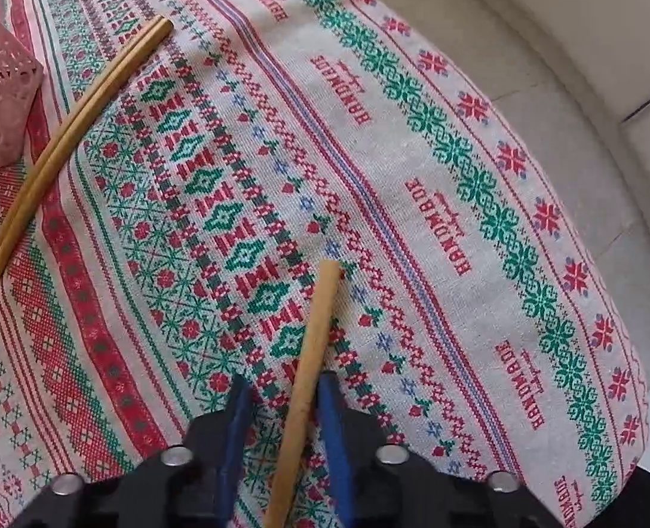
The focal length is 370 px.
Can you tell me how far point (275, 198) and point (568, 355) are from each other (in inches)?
5.53

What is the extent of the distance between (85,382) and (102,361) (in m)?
0.013

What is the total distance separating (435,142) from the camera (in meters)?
0.146

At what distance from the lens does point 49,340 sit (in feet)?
0.415

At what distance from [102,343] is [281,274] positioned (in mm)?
79

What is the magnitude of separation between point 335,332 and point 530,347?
0.082 meters

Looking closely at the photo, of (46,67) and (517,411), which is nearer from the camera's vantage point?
(517,411)

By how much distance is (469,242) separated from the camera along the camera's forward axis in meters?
0.139

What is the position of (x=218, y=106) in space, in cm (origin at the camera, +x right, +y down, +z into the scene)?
(-4.5, -7.0, 14.7)

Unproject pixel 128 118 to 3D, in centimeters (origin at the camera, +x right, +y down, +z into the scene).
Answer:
(-8.9, -7.1, 14.6)

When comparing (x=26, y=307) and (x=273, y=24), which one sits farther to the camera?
(x=273, y=24)

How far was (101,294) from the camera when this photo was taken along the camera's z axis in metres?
0.131

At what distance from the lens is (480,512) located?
0.062 meters

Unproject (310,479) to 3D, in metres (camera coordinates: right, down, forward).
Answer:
(-0.004, 0.080, 0.120)

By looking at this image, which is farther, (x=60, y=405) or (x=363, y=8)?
(x=363, y=8)

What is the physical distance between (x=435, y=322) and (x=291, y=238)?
0.206 feet

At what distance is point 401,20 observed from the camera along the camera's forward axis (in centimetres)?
16.3

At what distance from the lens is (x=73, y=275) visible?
0.132m

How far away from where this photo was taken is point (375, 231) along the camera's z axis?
139 millimetres

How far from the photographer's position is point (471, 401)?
127mm

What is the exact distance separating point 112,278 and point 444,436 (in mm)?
147
